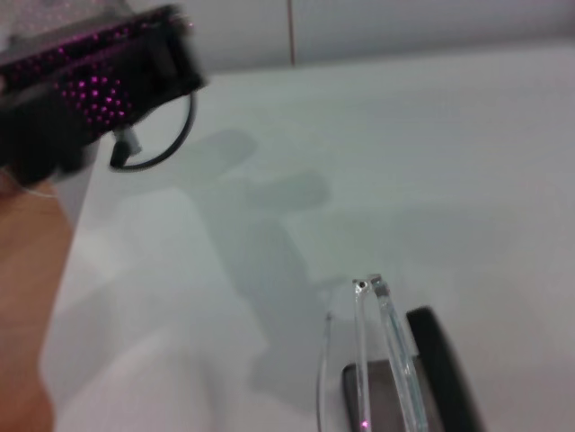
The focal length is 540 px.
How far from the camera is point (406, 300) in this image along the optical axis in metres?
0.446

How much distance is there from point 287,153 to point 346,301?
8.04 inches

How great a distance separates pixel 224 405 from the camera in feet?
1.268

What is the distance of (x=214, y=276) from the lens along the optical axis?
1.543ft

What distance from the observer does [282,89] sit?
0.678 meters

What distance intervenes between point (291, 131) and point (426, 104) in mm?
164

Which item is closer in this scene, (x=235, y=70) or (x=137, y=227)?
(x=137, y=227)

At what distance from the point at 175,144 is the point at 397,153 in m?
0.242

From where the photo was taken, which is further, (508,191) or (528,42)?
(528,42)

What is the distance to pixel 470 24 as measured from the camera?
687 millimetres

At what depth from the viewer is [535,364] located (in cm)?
40.3

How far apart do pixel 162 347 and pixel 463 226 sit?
0.935 feet

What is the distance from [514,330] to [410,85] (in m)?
0.351

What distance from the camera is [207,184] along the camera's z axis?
55.6cm

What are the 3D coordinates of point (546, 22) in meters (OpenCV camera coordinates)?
(0.316, -0.243, 0.686)

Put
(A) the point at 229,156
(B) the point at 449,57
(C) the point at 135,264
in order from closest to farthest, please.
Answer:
1. (C) the point at 135,264
2. (A) the point at 229,156
3. (B) the point at 449,57

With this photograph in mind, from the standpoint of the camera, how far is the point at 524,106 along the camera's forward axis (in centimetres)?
62.9

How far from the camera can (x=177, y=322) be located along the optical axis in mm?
436

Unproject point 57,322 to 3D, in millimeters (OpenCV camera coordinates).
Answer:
(-188, 84, 438)

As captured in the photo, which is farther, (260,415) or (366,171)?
(366,171)

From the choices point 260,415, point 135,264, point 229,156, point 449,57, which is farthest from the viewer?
point 449,57

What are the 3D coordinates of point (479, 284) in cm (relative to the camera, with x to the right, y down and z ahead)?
(15.5, 5.6, 45.5)

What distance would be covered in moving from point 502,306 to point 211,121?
37.4 centimetres
